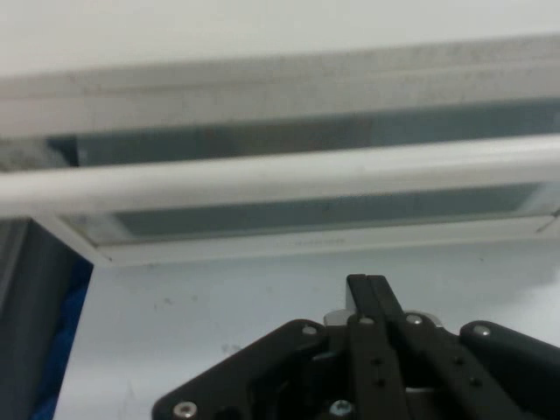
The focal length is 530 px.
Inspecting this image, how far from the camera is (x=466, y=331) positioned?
135 millimetres

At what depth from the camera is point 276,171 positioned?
246 millimetres

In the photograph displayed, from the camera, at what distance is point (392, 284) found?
498 millimetres

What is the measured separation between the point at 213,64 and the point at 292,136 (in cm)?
7.3

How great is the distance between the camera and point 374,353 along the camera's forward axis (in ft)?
0.385

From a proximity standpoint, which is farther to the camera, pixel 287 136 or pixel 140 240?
pixel 140 240

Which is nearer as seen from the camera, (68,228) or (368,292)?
(368,292)

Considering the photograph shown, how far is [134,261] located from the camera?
1.528 ft

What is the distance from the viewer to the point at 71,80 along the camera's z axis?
0.250m

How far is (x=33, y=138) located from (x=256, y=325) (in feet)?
0.901

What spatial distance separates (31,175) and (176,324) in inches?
10.92

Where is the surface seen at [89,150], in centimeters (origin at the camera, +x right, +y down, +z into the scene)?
(-10.8, -3.3, 30.3)

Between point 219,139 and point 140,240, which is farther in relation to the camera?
point 140,240

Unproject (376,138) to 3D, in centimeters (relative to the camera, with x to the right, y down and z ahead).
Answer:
(5.6, -4.1, 30.7)

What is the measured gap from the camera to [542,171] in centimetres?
24.7

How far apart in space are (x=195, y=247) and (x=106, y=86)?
0.225m

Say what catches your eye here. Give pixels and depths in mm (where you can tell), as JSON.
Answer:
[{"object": "door glass", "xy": [306, 141]}, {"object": "handle bar", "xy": [281, 178], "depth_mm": 246}]

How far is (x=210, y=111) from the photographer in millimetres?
273
